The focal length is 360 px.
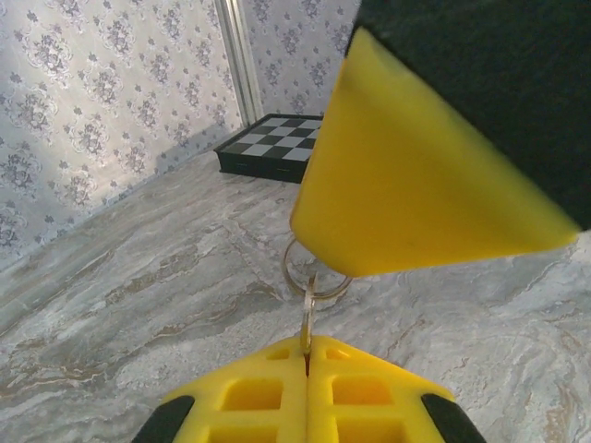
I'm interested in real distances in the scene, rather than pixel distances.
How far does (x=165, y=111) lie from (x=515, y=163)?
0.743 meters

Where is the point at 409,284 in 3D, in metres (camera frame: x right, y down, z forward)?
(0.111, 0.063, 0.366)

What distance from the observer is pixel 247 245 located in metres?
0.457

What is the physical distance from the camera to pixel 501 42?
0.037m

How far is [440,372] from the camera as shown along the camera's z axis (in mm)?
285

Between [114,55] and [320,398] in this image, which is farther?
[114,55]

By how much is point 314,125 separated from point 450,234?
63.5 centimetres

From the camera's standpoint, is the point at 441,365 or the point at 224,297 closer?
the point at 441,365

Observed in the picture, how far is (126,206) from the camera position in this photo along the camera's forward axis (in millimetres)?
587

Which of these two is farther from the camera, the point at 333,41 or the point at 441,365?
the point at 333,41

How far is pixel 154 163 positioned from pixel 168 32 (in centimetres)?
24.4

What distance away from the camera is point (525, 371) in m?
0.276

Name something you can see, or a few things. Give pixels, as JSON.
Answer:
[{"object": "thin metal strip", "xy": [306, 325]}, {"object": "key ring", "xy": [314, 277]}]

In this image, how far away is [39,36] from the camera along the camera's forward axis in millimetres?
500

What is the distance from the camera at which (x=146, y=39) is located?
0.632 m

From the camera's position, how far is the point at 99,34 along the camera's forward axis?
56.5 centimetres

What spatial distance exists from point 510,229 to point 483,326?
31.7 centimetres

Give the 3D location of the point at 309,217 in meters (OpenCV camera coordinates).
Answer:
(0.002, -0.001, 0.059)
